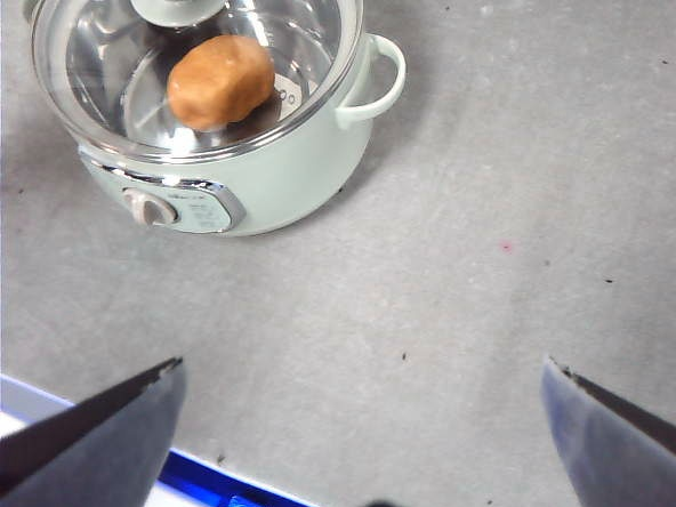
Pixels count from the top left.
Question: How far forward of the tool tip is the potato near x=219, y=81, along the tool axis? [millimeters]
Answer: about 313 mm

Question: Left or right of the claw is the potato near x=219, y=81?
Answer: left

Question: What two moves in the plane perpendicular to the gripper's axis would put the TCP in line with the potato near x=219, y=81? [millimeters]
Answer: left 117 mm, then up 65 mm

